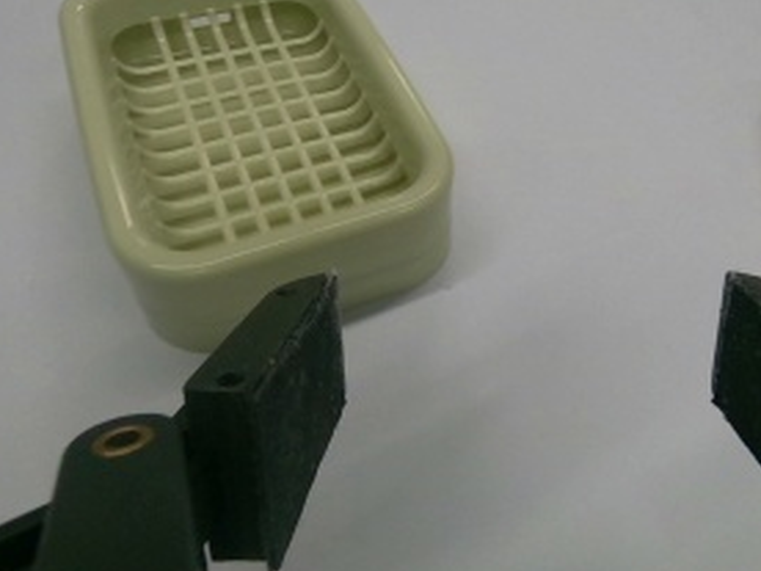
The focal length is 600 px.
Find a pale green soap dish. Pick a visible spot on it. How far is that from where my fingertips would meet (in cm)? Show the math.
Where the fingertips would meet: at (520, 313), depth ≈ 11.2 cm
Pale green soap dish: at (255, 142), depth ≈ 17.3 cm
Ahead = object depth - fingertip depth = 17.3 - 11.2 = 6.1 cm
Right of the fingertips ≈ -7.1 cm
Down from the fingertips ≈ -4.6 cm
Distance = √(ahead² + right² + down²) = √(6.1² + (-7.1)² + (-4.6)²) = 10.4 cm
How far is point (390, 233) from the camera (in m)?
0.146
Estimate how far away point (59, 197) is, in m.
0.173
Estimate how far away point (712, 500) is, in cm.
14.4
